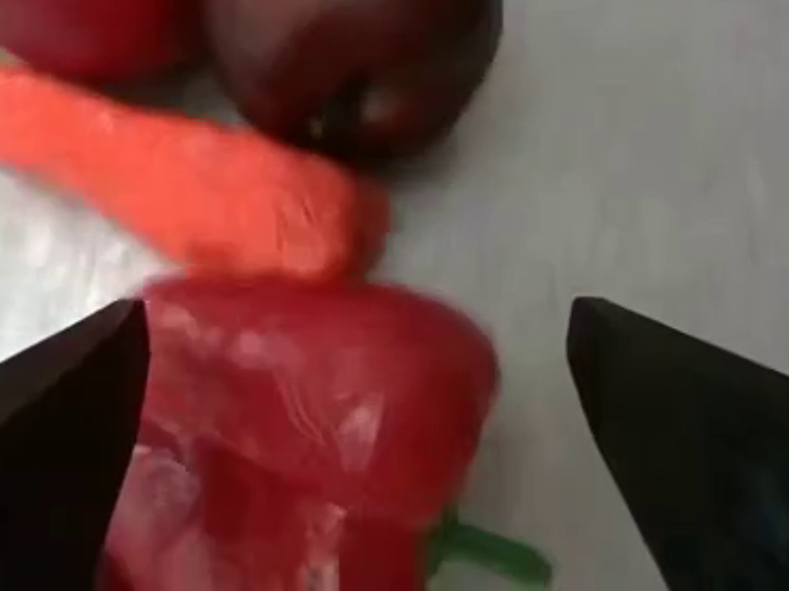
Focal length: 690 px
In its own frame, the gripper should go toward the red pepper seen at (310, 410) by 0.8 cm to the left and 0.7 cm down.
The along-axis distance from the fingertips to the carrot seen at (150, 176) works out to 4.9 cm.
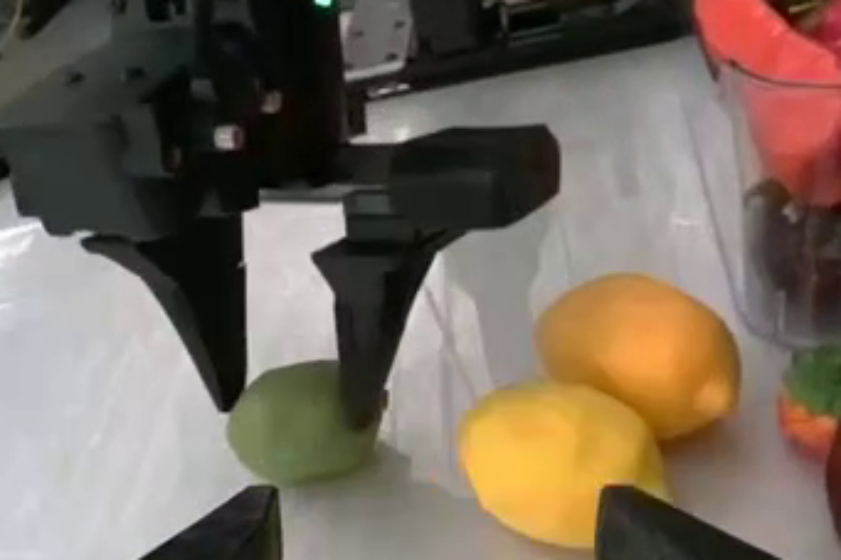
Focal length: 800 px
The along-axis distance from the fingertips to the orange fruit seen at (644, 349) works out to 13.9 cm.
